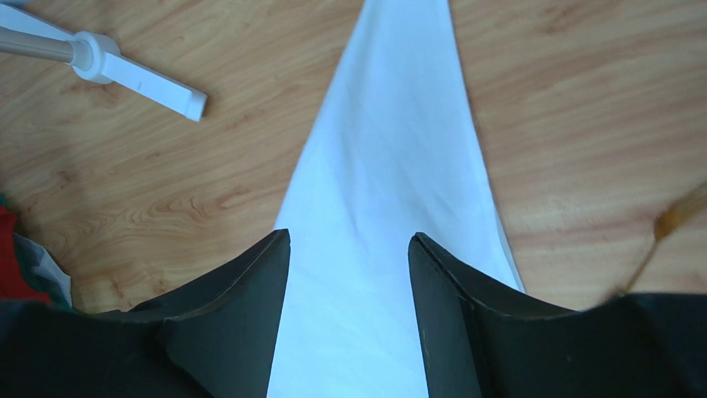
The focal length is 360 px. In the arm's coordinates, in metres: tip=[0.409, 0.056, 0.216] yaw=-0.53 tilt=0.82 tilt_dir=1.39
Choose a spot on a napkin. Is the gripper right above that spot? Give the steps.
Napkin: pixel (390, 124)
Where the gripper would land: (425, 191)
Error right in the picture ~ -0.033 m
Error up in the picture ~ 0.064 m
Picture right, in the arm's axes = (cos(yaw), sin(yaw)) = (cos(-0.53), sin(-0.53)) = (0.863, -0.506)
Picture up, in the arm's axes = (-sin(yaw), cos(yaw)) = (0.506, 0.863)
Move = error right * picture right + error up * picture up = -0.033 * (0.863, -0.506) + 0.064 * (0.506, 0.863) = (0.004, 0.072) m
Target = tip + move = (0.409, 0.056) + (0.004, 0.072) = (0.413, 0.128) m
Distance to move = sqrt(0.004**2 + 0.072**2) = 0.072 m
Lined up (within 0.02 m)? 0.072 >= 0.02, so no
